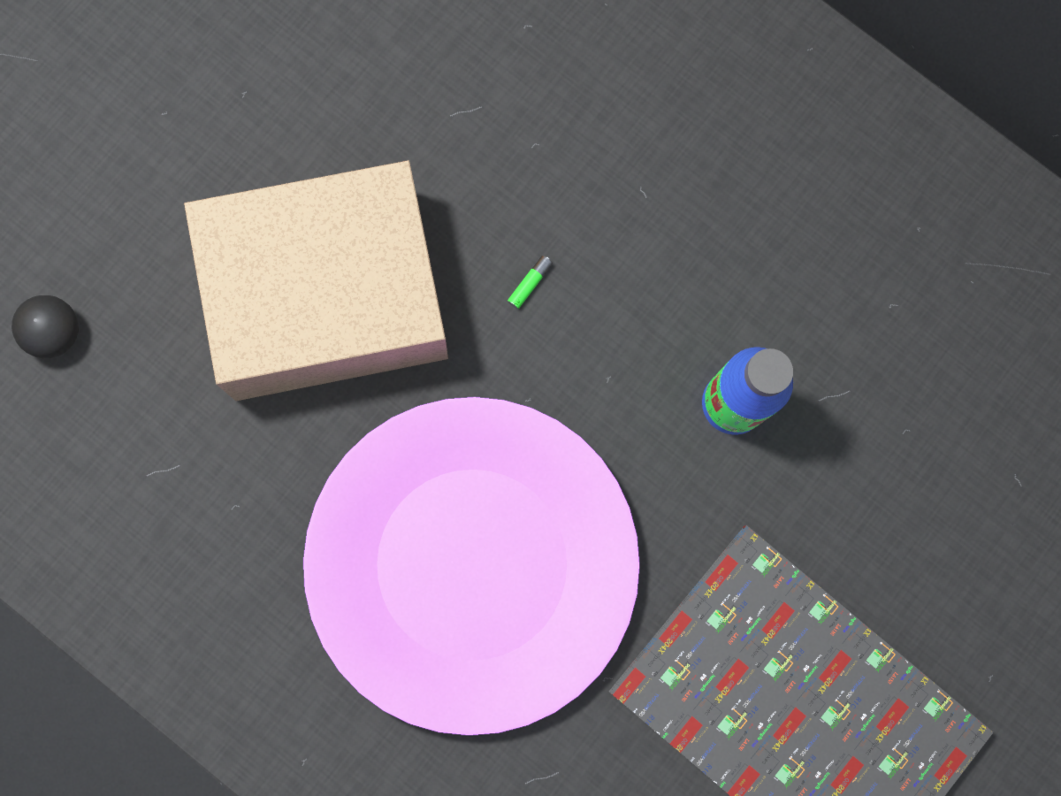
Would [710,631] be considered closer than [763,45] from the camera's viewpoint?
Yes

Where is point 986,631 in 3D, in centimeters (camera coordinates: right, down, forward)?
(33.7, 17.3, 104.6)

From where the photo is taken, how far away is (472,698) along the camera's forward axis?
101.5cm

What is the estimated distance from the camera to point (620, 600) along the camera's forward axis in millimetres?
1023

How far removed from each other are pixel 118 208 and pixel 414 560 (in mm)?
351

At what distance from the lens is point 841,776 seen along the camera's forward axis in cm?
101.5

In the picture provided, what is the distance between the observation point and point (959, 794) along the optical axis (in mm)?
1028

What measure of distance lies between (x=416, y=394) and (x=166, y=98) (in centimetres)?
30.1

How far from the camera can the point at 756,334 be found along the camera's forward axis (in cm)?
107.6

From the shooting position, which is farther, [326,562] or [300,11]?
[300,11]

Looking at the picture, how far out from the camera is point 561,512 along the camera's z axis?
1044mm

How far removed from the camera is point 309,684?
40.38 inches

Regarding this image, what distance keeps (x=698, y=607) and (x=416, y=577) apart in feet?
0.682

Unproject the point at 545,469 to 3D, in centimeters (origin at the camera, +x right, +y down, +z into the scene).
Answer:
(1.1, 5.3, 104.5)

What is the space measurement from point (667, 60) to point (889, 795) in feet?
1.893

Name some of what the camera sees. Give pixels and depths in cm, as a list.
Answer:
- box [316,281]: 99.1 cm
- bottle [748,390]: 94.7 cm

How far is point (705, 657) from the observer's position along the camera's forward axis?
102.5 cm
